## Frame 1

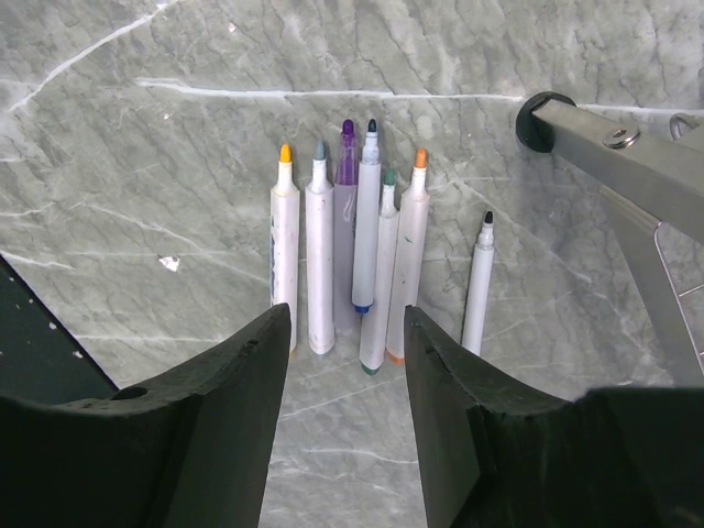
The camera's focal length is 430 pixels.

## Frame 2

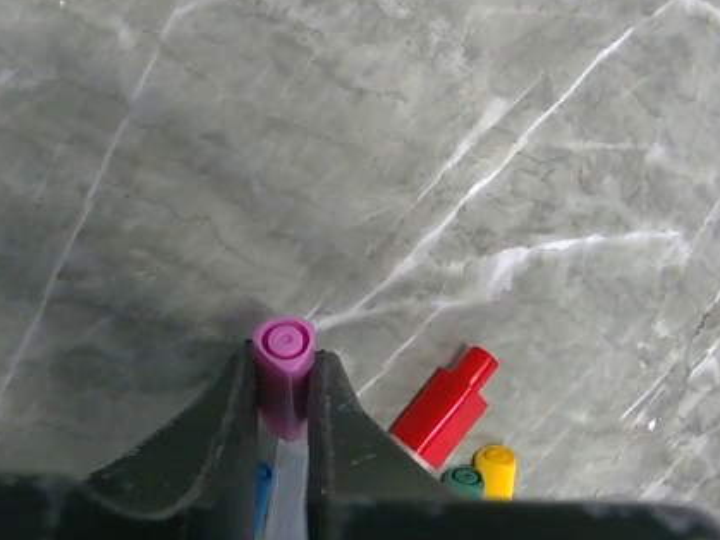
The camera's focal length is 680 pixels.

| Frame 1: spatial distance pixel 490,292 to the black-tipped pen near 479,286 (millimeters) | 14 |
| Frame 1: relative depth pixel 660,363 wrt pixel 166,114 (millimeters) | 75 |
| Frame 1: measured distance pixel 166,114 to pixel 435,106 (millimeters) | 109 |
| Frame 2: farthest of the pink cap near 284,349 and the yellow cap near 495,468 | yellow cap |
